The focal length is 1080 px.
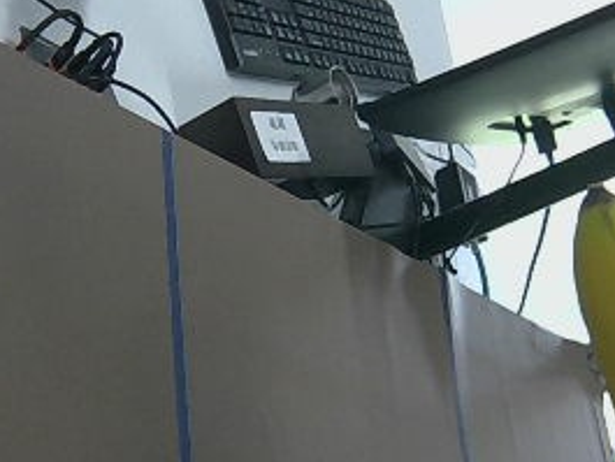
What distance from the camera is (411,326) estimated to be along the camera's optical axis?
1.020 metres

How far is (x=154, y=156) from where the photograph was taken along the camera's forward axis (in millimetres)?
781

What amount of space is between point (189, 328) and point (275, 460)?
0.118 meters

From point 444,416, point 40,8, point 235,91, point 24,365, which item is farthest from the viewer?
point 235,91

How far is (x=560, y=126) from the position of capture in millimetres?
1220

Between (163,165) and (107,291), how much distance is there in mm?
134

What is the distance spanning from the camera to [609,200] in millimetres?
401

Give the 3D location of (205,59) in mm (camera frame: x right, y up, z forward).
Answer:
(-103, 173, 1089)

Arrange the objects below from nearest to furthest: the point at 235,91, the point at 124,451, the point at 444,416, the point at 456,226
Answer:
the point at 124,451 < the point at 444,416 < the point at 235,91 < the point at 456,226

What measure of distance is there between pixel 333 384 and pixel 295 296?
0.078m

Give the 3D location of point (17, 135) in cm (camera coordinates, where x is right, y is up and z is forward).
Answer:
(-18.3, 6.0, 67.1)

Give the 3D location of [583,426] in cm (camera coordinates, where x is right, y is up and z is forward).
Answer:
(32.7, -23.2, 129.6)

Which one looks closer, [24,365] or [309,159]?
[24,365]

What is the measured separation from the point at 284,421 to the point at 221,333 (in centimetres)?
8.5

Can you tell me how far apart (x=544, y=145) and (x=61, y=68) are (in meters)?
0.607

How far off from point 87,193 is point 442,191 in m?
0.756

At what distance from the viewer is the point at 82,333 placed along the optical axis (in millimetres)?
655

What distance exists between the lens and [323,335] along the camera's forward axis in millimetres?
887

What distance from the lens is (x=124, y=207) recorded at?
2.404 feet

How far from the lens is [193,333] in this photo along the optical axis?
74.7 centimetres

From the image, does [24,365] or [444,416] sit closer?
[24,365]

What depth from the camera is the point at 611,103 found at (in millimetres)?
1176
